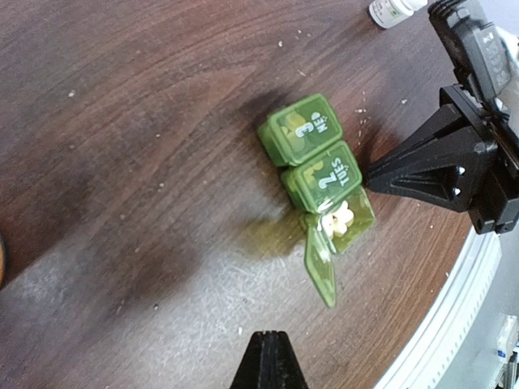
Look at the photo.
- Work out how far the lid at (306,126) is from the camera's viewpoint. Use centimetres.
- 13.6 cm from the camera.
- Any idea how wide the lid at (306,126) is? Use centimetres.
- About 2.8 cm, judging by the image.
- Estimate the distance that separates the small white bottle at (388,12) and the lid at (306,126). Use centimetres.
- Roughly 16.0 cm in a straight line.
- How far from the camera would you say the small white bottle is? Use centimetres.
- That's 18.3 cm.
